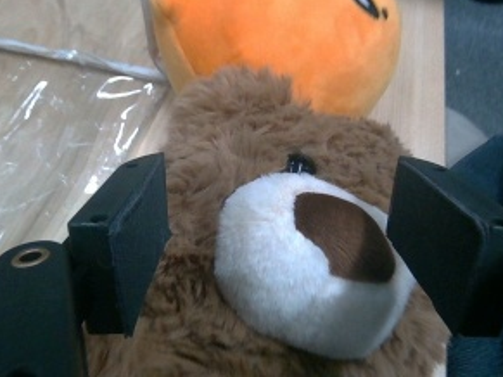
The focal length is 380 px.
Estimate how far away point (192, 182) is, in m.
0.127
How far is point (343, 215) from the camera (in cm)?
11.2
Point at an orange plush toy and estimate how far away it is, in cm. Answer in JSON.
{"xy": [298, 18], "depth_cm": 18.7}
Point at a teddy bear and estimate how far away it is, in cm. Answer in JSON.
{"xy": [272, 159], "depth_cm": 13.3}
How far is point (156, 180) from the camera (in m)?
0.092
